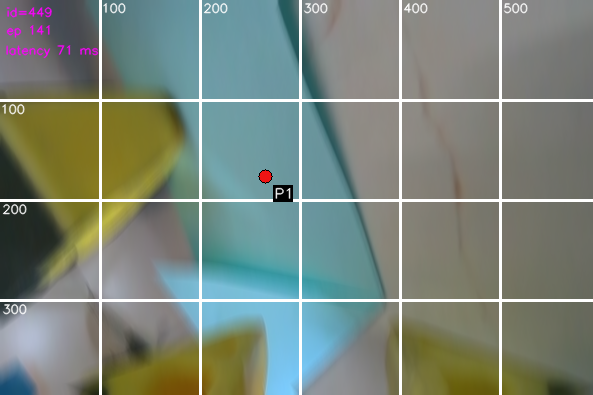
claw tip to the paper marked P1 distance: 4.3 centimetres
